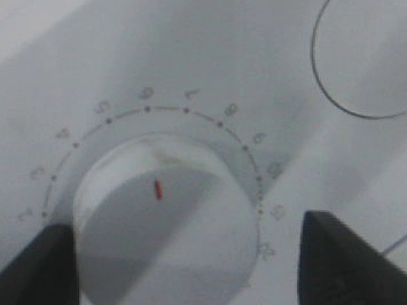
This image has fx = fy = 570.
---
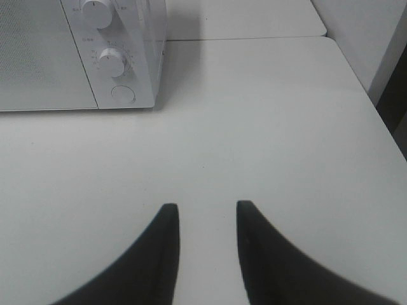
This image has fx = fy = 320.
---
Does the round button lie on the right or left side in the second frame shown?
left
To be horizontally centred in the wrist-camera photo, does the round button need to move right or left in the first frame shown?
left
